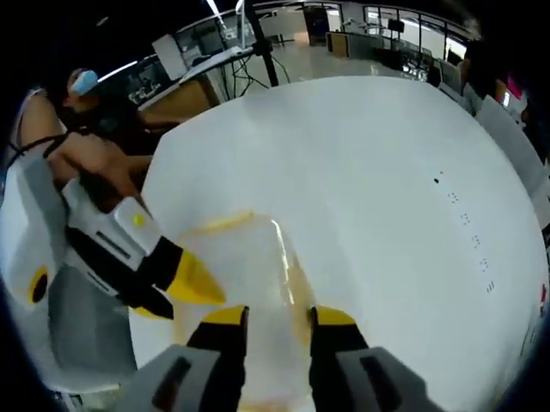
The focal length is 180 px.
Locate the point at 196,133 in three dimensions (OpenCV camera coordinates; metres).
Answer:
(-0.214, -0.231, 0.412)

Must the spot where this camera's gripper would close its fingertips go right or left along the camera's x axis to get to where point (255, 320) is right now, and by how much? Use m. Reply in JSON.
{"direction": "left", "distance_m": 0.035}

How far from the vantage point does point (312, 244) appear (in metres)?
0.214

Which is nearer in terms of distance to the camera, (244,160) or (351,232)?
(351,232)

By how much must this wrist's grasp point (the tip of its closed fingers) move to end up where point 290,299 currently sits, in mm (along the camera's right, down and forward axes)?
(5, 34, 61)

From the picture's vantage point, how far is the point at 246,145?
32.9 centimetres

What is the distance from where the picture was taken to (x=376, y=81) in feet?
1.363

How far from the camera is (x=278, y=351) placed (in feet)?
0.531

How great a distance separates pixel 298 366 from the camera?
0.489 ft

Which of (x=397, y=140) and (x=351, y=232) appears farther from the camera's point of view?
(x=397, y=140)

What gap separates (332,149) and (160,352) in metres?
0.432

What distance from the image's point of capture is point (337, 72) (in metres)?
2.076

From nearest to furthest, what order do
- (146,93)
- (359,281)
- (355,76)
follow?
(359,281)
(355,76)
(146,93)

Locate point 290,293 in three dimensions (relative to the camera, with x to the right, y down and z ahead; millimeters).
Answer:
(17, 84, 191)

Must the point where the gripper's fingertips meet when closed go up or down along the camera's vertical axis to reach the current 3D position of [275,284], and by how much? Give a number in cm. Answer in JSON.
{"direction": "down", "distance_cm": 2.0}

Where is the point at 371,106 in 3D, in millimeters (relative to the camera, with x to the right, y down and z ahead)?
(236, -281, 335)

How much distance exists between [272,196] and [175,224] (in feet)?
0.564

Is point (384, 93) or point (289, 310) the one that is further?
point (384, 93)

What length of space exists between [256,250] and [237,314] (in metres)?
0.134

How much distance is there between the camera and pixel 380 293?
16.9cm

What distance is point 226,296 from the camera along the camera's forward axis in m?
0.203

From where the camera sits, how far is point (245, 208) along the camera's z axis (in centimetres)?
25.8

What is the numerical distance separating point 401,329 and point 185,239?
0.322 m

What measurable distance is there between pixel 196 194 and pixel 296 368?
0.304 meters

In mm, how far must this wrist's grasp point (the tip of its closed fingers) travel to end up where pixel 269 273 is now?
83

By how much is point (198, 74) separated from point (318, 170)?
53.5cm

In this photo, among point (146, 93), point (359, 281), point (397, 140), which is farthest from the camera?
point (146, 93)
